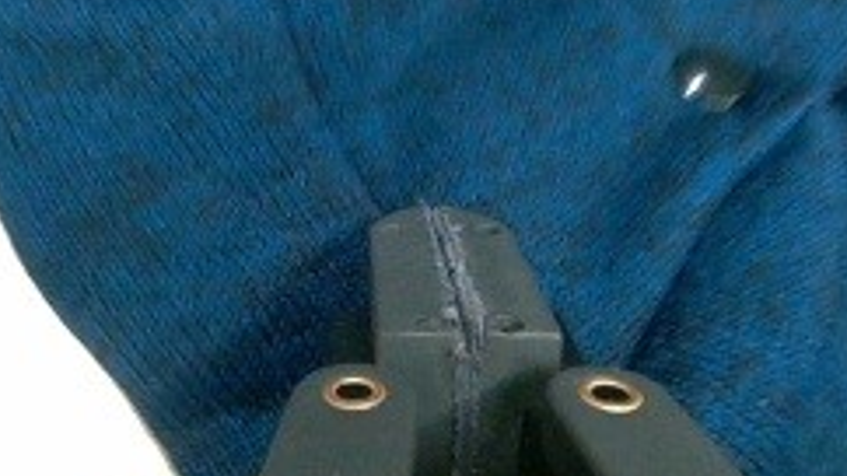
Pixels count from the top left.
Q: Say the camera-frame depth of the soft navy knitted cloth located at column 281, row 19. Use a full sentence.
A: From the viewpoint of this photo, the soft navy knitted cloth located at column 281, row 19 is 12.1 cm away.
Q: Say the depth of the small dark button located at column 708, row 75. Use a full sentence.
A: From the viewpoint of this photo, the small dark button located at column 708, row 75 is 13.1 cm away.
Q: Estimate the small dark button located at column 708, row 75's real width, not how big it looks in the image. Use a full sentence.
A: The estimated width of the small dark button located at column 708, row 75 is 1.2 cm.
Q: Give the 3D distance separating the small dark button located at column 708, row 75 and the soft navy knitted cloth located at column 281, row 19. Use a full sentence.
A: The soft navy knitted cloth located at column 281, row 19 lies at a distance from the small dark button located at column 708, row 75 of about 7.4 cm.
